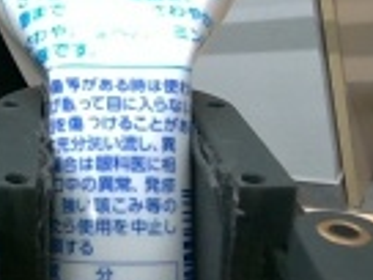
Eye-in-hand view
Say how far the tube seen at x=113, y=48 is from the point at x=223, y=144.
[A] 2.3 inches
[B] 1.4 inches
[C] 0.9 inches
C

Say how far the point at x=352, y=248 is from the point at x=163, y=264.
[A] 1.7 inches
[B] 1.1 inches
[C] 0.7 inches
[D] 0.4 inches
B

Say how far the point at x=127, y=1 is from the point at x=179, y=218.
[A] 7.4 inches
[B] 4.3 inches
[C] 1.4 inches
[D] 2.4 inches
C

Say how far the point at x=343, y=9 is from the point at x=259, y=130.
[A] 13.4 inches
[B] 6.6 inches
A

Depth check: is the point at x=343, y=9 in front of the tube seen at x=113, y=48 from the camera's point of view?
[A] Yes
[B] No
B

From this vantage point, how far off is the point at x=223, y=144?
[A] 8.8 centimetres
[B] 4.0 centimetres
A

